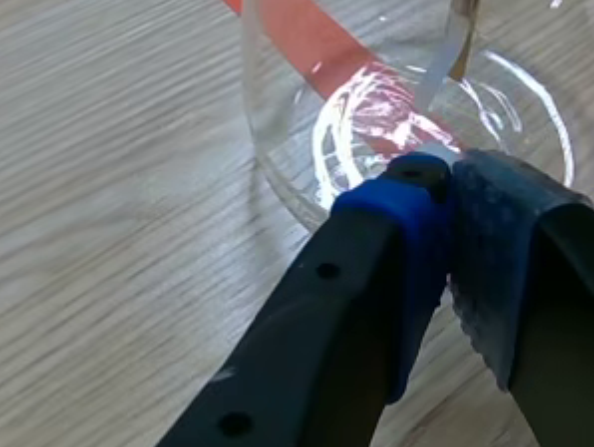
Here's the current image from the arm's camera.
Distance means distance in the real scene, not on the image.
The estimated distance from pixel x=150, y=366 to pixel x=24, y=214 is 51 millimetres.
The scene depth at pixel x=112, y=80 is 215 millimetres.
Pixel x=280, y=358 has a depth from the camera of 78 millimetres.
